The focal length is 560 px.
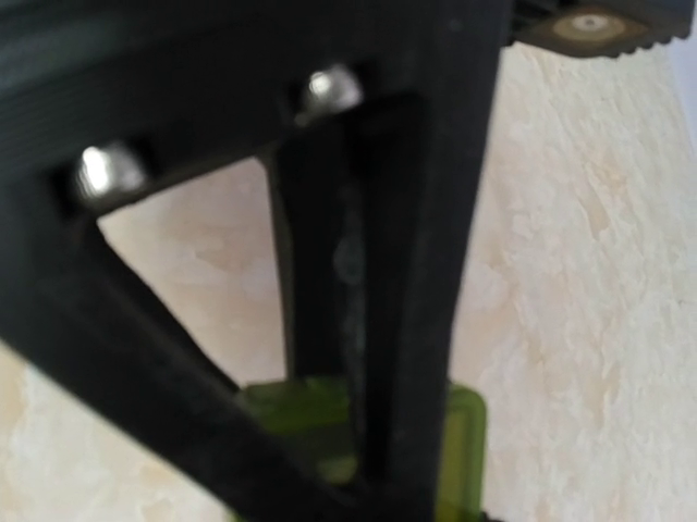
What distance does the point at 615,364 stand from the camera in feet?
1.053

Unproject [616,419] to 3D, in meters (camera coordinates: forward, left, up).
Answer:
(0.310, -0.166, -0.096)

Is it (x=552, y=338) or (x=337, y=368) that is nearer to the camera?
(x=337, y=368)

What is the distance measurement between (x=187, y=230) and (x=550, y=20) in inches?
6.01

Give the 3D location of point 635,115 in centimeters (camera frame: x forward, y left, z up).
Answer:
(42.1, -24.2, 12.1)

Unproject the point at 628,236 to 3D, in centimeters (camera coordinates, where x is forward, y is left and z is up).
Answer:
(36.5, -20.1, 1.7)

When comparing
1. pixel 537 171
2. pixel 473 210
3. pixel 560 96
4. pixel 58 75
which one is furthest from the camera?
pixel 560 96

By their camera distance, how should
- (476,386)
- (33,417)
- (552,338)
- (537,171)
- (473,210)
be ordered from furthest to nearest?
(537,171) → (552,338) → (476,386) → (33,417) → (473,210)

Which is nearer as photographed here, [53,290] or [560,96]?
[53,290]

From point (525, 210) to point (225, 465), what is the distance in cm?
28.7

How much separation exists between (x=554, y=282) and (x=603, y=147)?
0.445 feet

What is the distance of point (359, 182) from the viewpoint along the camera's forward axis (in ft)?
0.218

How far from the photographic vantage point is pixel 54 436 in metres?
0.168

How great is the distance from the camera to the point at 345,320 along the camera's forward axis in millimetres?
72

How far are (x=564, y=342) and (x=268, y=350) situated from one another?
178 millimetres

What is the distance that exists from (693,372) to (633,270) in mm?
98

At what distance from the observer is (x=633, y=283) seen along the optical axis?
1.158 feet

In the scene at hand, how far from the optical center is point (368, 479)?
7.0 cm

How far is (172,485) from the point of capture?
0.183 m

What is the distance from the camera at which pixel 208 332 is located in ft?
0.670

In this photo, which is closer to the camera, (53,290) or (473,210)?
(53,290)

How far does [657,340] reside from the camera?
35.2 centimetres
